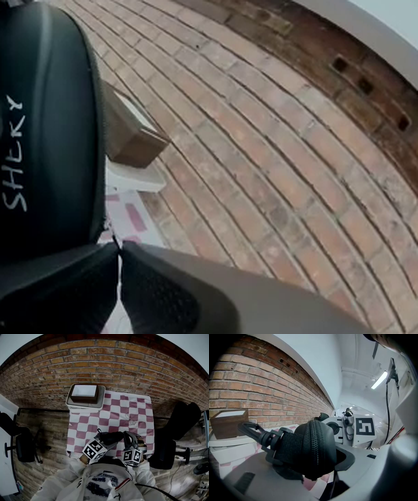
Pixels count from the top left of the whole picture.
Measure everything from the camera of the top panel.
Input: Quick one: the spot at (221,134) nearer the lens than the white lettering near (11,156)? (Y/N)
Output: N
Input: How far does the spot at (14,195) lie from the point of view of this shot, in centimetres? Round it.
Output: I'd estimate 7 cm.
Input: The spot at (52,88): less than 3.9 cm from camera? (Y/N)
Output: N
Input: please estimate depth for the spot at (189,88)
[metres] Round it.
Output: The camera is 0.58 m from the spot at (189,88).
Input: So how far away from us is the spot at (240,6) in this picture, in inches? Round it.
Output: Roughly 22 in.
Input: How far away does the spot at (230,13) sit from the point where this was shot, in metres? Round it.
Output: I'd estimate 0.56 m.
